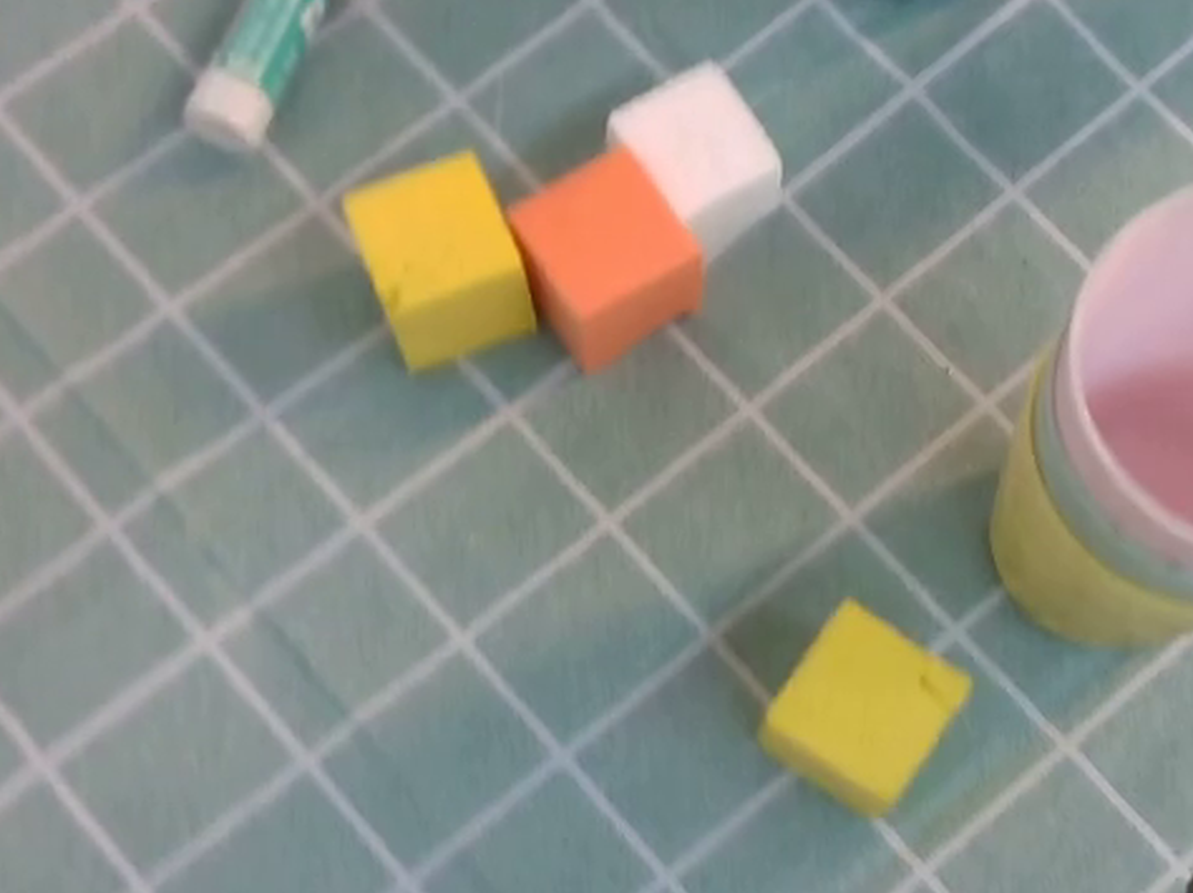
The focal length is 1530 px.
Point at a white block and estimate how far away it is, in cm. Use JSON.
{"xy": [693, 129], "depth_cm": 38.2}
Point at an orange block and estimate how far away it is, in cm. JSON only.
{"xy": [615, 262], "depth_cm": 36.5}
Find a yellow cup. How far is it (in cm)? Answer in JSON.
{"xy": [1055, 577], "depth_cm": 33.4}
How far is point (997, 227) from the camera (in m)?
0.41
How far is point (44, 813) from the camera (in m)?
0.36
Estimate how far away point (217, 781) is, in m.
0.37
